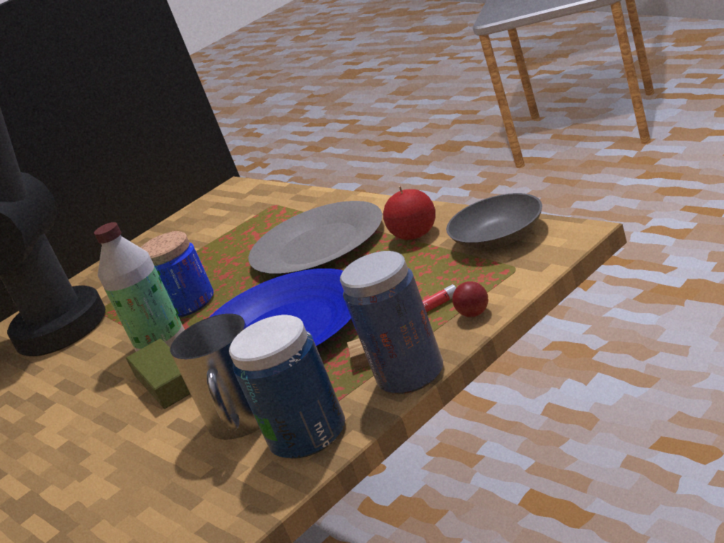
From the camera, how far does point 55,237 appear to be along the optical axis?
1648 millimetres

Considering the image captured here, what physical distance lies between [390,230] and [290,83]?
3.684 metres

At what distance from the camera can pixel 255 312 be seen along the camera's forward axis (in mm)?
1333

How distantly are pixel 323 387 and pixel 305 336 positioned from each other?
55 millimetres

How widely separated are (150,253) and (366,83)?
10.674 feet

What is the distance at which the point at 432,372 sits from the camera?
1.067m

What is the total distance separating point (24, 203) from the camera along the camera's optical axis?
1397mm

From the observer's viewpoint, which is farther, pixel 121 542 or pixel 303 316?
pixel 303 316

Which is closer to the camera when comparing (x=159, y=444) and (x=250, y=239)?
(x=159, y=444)

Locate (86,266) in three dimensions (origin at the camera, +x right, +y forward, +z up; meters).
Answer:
(-0.446, 1.690, 0.007)

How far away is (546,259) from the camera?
4.007 ft

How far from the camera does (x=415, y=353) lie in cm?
104.9

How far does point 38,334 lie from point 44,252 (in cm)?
11.3

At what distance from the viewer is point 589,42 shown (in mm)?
4034

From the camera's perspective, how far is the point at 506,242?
1.258m

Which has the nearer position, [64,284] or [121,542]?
[121,542]

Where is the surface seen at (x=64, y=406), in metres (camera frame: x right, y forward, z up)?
(-0.368, 1.294, -0.168)
